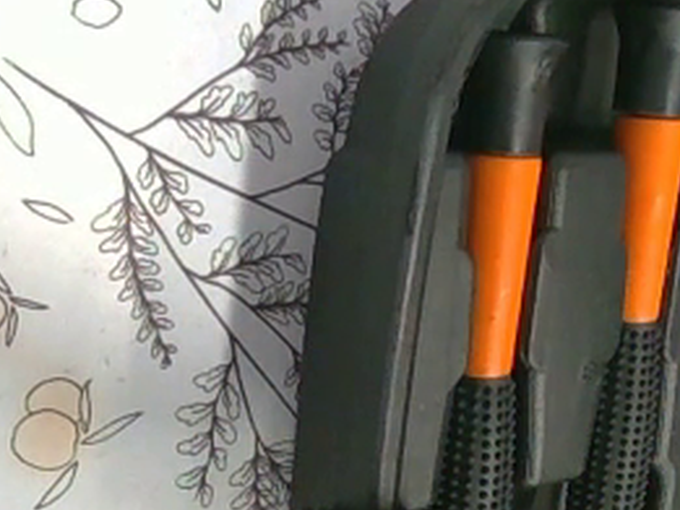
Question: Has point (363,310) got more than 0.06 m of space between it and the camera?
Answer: yes

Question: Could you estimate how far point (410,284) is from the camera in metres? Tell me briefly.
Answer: 0.129 m or so.

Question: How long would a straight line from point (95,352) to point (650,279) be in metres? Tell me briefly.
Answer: ~0.085 m

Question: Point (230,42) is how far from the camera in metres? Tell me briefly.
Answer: About 0.145 m from the camera.

